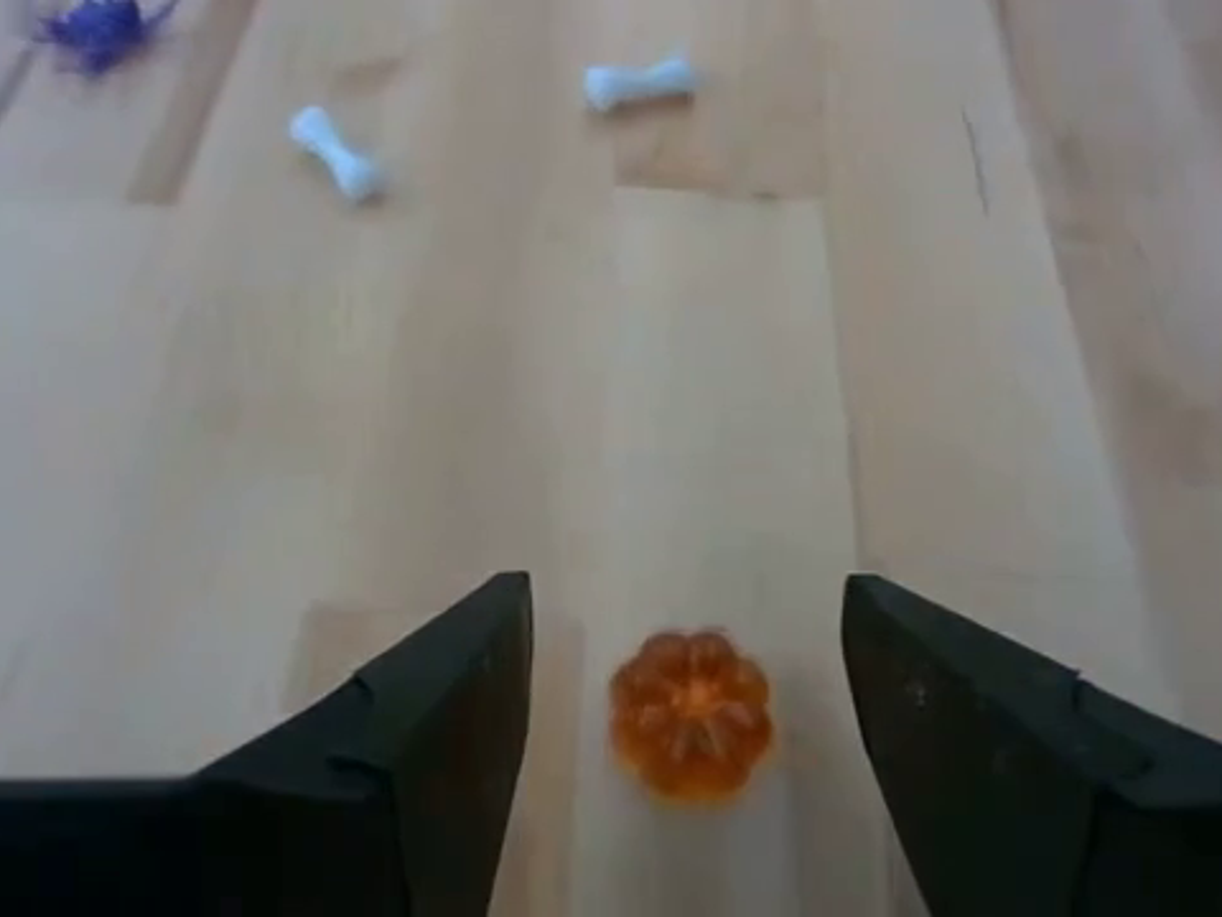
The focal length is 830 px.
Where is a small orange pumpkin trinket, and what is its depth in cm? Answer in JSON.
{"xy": [691, 689], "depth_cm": 11.6}
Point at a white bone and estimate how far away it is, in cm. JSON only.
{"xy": [357, 174], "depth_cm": 16.7}
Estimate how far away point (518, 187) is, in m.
0.169
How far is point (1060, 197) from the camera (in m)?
0.172
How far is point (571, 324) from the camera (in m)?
0.153
